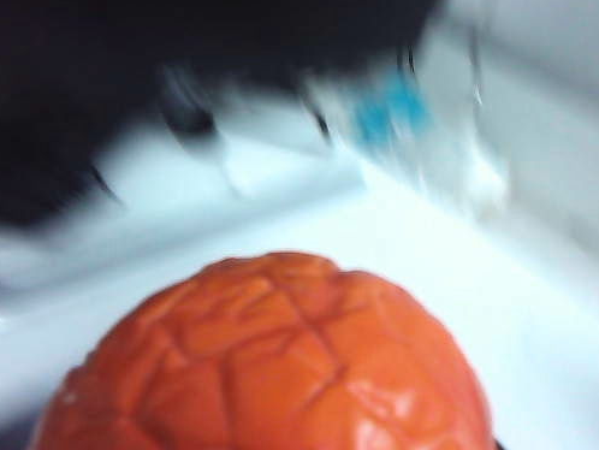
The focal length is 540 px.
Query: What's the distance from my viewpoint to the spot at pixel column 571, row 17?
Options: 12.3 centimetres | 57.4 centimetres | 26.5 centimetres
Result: 57.4 centimetres
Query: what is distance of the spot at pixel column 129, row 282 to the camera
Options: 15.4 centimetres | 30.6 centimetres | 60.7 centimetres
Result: 30.6 centimetres
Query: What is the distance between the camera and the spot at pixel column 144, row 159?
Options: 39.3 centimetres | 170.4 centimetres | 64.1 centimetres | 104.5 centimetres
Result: 39.3 centimetres
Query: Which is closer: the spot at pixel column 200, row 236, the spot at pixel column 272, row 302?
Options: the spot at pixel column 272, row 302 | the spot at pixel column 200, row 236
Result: the spot at pixel column 272, row 302
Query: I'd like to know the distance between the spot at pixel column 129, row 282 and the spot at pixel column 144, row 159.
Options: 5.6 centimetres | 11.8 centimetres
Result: 11.8 centimetres
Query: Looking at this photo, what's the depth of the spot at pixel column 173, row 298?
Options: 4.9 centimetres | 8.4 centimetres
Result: 8.4 centimetres
